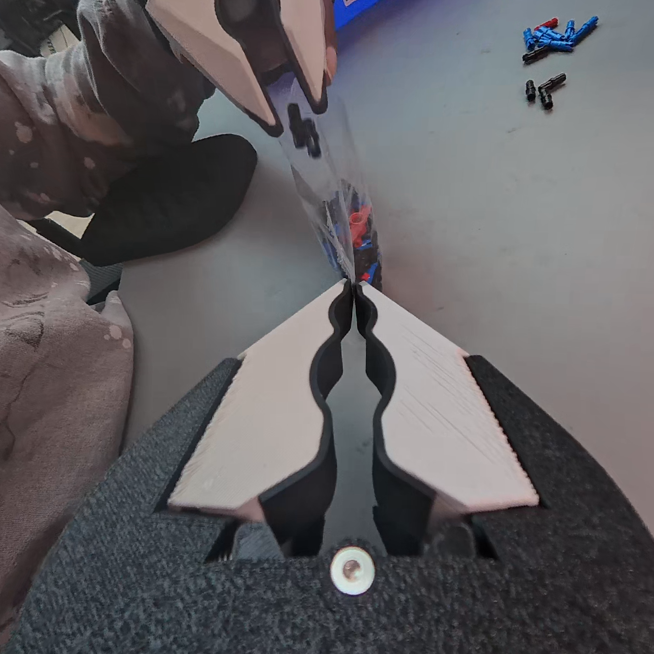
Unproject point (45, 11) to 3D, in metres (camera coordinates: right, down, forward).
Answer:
(-2.537, -2.877, 3.717)

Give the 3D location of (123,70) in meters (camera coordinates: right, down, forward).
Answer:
(-0.147, -0.189, 0.296)

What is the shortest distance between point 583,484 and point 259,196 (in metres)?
0.306

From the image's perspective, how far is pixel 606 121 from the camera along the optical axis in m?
0.204

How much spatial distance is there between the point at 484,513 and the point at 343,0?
19.62 inches

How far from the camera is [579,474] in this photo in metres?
0.066

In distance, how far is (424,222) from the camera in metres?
0.227

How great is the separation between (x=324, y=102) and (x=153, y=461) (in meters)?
0.134

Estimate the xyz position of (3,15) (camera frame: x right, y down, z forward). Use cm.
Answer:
(-253.1, -246.7, 325.1)

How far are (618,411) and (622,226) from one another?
0.091m

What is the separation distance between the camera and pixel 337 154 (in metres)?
0.157

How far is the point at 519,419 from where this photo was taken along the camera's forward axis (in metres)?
0.077

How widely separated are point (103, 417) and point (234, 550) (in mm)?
214

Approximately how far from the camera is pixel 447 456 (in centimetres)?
7.1

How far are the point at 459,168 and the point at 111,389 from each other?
0.846ft

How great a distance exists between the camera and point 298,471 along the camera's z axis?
7.0 cm

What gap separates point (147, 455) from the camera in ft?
0.248

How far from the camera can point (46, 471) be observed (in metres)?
0.212
